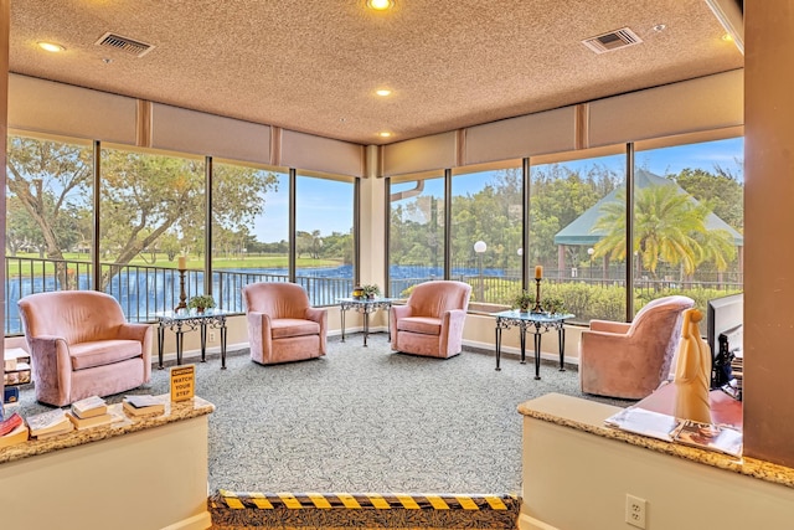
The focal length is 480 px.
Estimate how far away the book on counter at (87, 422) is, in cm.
189.4
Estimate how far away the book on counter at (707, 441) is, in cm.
174.1
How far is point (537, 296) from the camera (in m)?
5.172
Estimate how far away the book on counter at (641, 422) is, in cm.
188.8
